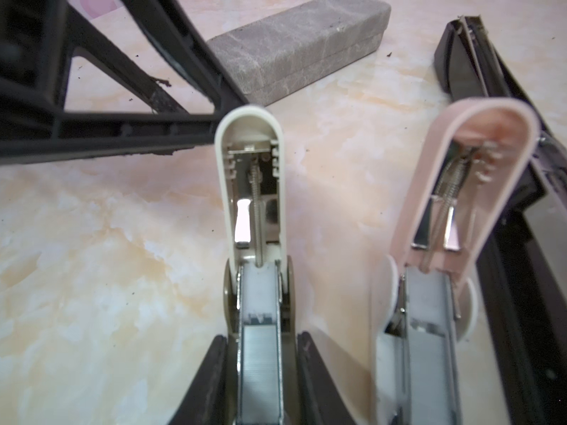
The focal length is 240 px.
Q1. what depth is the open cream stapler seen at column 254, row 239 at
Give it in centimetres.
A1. 8.8 centimetres

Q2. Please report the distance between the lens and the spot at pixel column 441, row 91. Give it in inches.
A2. 8.0 inches

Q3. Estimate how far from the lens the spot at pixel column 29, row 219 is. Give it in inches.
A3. 5.3 inches

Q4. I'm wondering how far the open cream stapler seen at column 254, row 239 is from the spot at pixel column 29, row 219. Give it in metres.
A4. 0.157 metres

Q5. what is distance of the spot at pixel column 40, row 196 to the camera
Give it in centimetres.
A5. 14.5 centimetres

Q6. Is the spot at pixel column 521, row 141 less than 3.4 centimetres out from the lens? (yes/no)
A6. no

